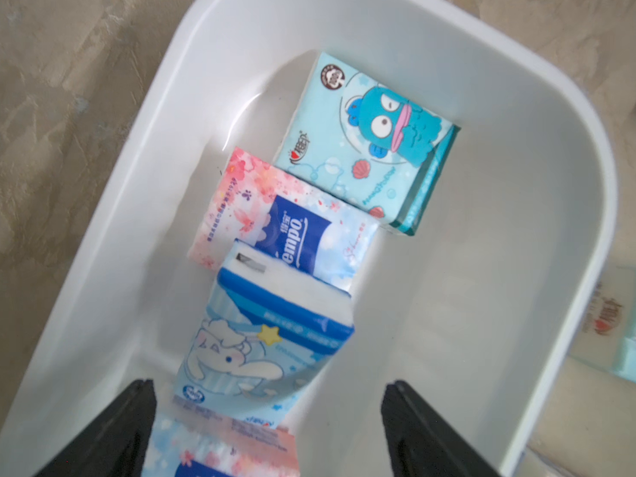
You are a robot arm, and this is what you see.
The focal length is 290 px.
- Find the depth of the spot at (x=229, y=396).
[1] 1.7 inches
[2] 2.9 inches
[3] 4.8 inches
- [3]
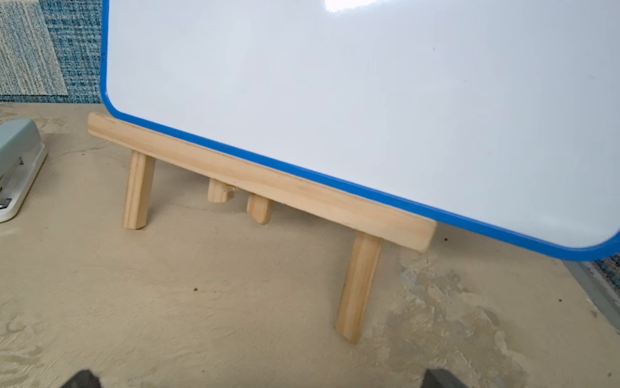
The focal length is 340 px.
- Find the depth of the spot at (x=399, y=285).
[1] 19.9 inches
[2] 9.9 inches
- [2]
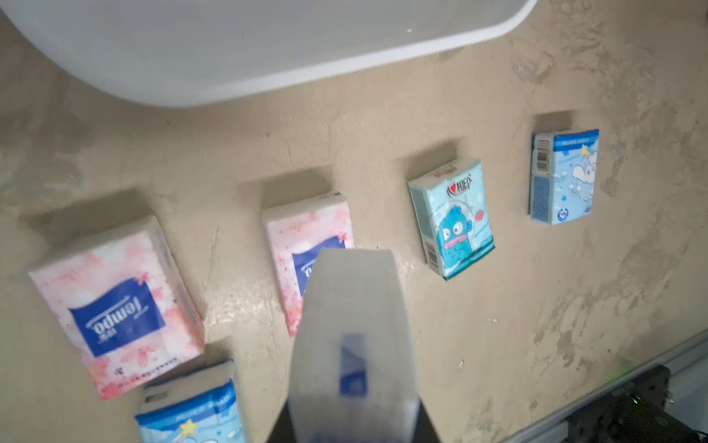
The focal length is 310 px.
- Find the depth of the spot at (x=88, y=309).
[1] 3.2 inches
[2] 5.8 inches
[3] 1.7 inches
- [2]
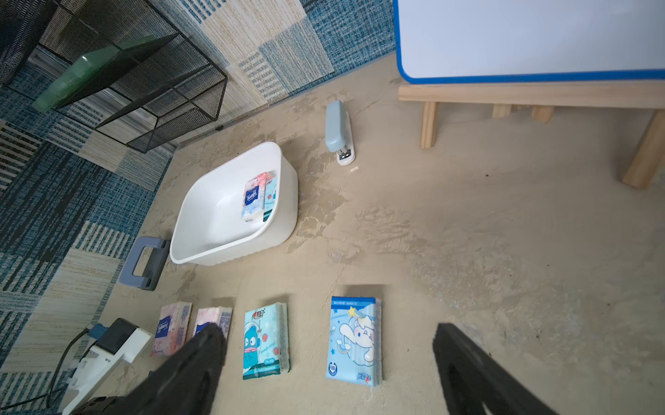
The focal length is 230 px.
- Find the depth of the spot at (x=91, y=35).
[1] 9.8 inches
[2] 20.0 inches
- [2]
